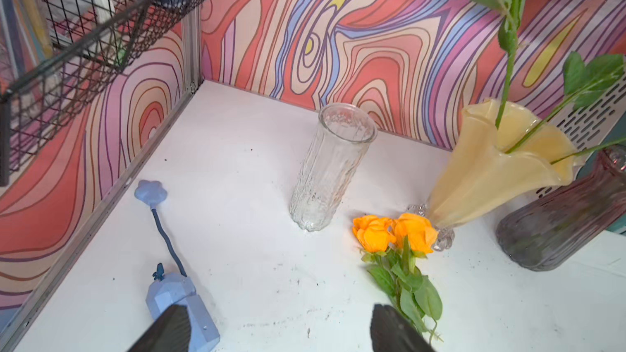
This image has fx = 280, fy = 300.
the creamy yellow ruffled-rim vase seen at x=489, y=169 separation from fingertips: 37 cm
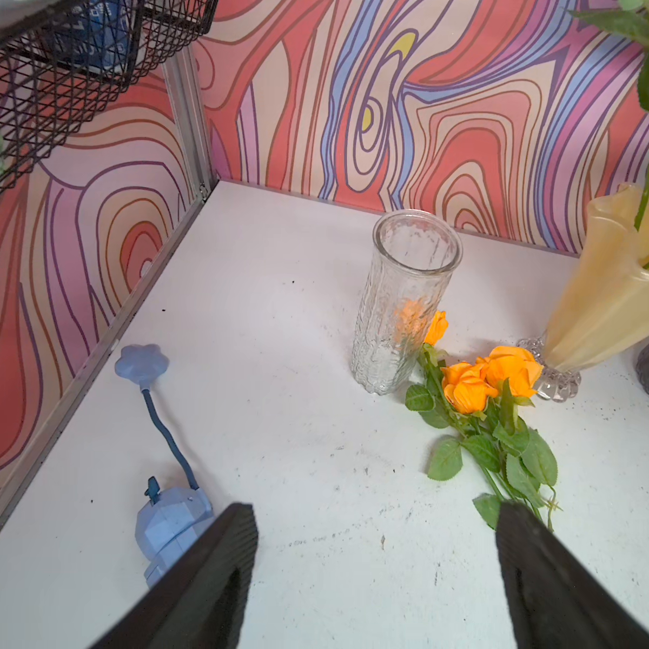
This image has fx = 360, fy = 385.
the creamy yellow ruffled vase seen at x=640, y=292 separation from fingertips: 32 cm
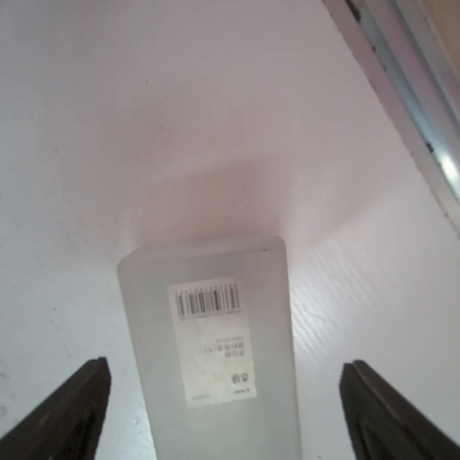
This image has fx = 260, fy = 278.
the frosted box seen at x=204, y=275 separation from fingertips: 4 cm
